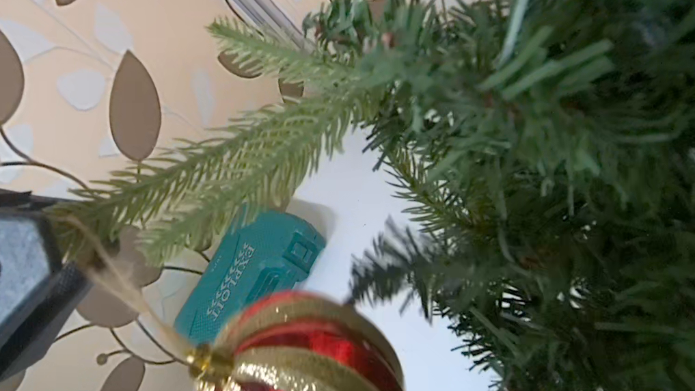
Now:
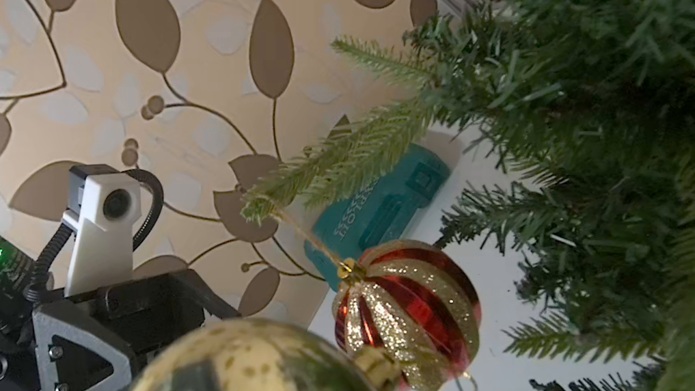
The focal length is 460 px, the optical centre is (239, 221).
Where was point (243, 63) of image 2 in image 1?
[102, 121]
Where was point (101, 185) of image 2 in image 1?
moved
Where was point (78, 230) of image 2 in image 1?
moved
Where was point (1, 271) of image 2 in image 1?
moved
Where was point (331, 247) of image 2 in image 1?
[205, 329]
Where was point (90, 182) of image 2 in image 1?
moved
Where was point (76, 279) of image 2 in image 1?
moved
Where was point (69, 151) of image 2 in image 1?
out of view
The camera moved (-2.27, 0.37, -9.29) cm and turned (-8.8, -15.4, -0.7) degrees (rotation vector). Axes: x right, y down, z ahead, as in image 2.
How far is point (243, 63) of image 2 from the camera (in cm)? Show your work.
Match in image 1: (102, 121)
Lens distortion: small, but non-square pixels can throw off triangulation
Estimated depth: about 78.0 cm
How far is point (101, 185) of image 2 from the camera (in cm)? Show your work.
Match in image 1: it moved, so can't triangulate
Estimated depth: about 32.0 cm
